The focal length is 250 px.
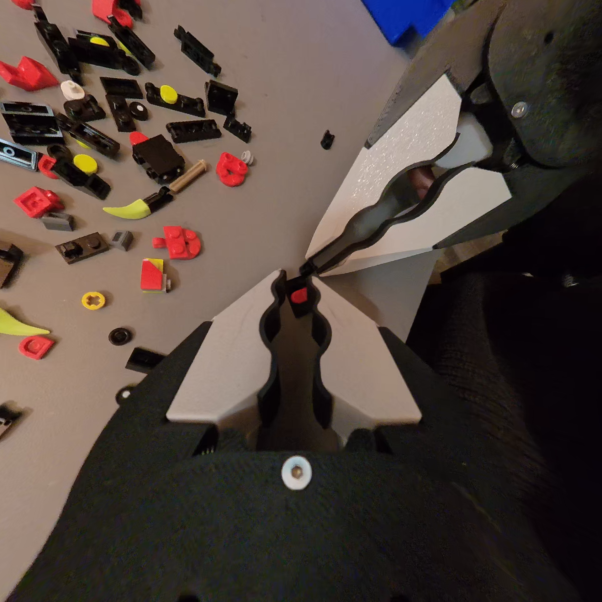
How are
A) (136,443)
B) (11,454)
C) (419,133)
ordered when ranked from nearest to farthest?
(136,443) → (11,454) → (419,133)

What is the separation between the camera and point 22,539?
0.290 ft

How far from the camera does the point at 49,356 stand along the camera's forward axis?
0.099 m

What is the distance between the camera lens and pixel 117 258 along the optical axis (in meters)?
0.116

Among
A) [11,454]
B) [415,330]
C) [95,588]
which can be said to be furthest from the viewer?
[415,330]

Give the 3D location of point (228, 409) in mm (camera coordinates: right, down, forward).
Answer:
(-19, 28, 65)

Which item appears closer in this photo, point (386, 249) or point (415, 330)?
point (386, 249)

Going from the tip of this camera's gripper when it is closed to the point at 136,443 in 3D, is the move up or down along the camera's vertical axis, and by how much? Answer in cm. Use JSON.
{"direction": "down", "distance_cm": 4.7}

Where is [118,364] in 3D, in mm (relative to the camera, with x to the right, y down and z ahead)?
(-80, 28, 110)

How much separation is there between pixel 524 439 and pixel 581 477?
24 millimetres

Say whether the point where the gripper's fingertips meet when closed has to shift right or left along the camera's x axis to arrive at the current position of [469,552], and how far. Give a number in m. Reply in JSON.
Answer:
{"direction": "right", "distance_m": 0.027}

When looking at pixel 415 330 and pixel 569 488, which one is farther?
pixel 415 330

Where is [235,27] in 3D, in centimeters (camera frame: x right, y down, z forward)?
(-4.4, -18.2, 16.8)

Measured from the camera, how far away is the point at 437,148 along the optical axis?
0.118m

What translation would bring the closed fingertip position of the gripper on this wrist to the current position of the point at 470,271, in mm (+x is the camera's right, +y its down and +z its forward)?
(244, -29, 211)

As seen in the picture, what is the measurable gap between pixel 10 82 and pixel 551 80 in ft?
0.710

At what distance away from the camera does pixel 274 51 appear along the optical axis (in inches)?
7.21

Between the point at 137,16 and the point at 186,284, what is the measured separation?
14.6 cm

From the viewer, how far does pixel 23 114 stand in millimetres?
102

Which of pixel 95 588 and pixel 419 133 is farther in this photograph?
pixel 419 133

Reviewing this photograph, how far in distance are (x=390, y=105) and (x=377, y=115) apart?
0.512 ft

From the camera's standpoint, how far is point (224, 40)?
16.2 cm

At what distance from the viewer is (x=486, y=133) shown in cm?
12.4

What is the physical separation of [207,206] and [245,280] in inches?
1.80

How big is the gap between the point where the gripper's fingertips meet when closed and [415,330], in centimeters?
14.1

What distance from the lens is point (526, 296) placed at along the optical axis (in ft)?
0.706

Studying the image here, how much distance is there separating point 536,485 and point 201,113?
27.4 centimetres
